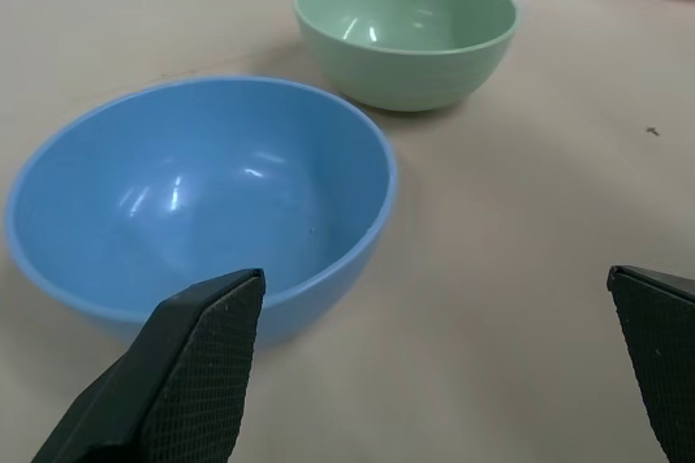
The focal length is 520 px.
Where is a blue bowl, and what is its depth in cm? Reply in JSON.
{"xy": [195, 193], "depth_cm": 23.6}
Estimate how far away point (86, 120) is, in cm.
20.7
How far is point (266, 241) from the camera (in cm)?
22.5
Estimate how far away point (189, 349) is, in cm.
6.8
